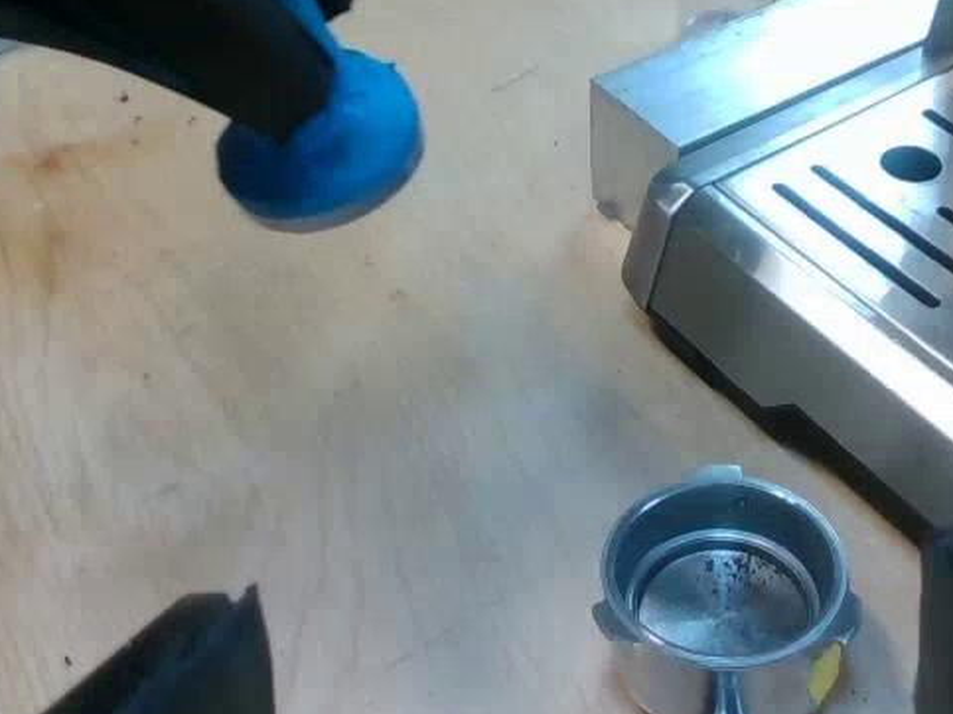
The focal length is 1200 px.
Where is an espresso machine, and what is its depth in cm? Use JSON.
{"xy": [898, 190], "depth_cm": 36.2}
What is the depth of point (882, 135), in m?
0.382
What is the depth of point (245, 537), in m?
0.353
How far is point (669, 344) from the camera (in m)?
0.401
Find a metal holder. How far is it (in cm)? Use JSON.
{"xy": [727, 612], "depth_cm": 30.6}
